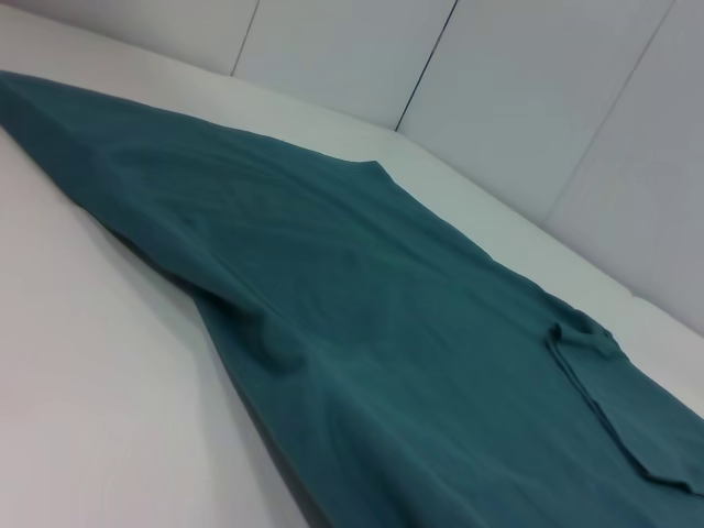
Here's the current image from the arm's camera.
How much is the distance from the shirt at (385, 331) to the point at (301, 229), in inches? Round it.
6 in

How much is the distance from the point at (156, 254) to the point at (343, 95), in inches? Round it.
35 in

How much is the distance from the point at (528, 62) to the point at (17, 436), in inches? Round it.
42 in

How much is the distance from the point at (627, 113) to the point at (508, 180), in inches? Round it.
9 in

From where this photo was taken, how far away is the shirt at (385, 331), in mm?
478 mm

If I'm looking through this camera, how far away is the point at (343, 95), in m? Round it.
1.24 m

